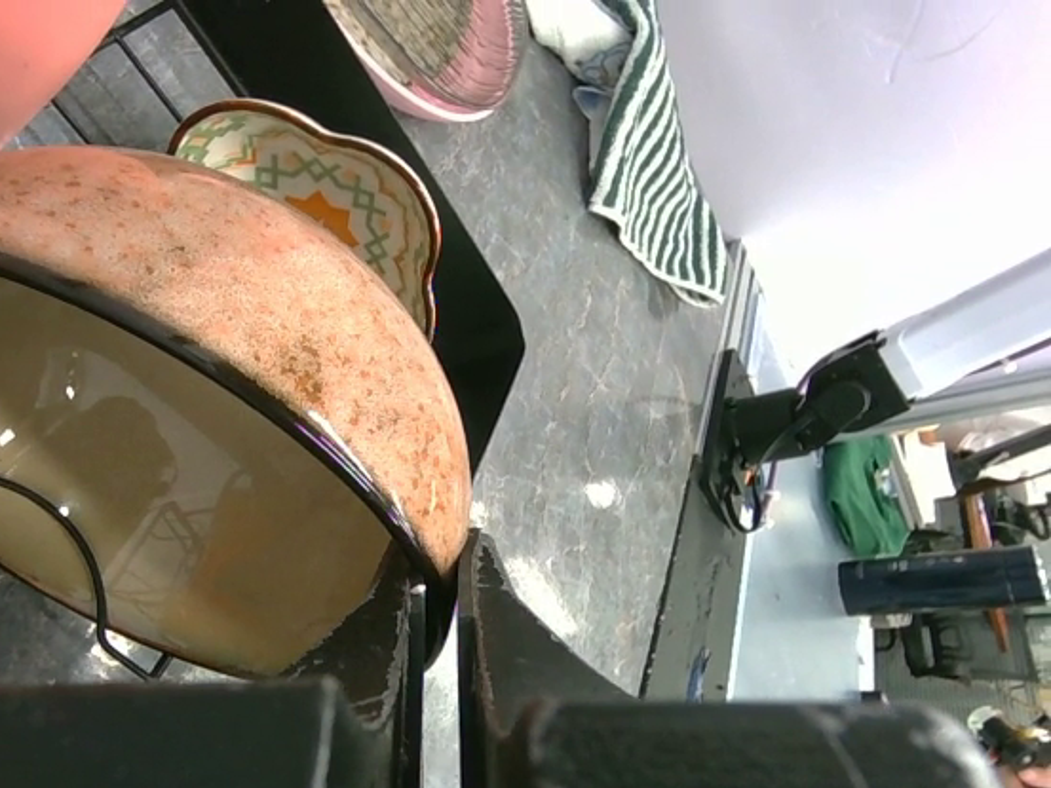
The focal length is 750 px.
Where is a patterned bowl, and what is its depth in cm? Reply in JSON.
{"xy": [320, 181], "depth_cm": 22.1}
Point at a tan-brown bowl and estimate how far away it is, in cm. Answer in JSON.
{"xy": [217, 285], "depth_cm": 9.4}
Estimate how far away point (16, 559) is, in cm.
16.7
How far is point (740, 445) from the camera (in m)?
0.665
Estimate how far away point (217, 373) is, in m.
0.089
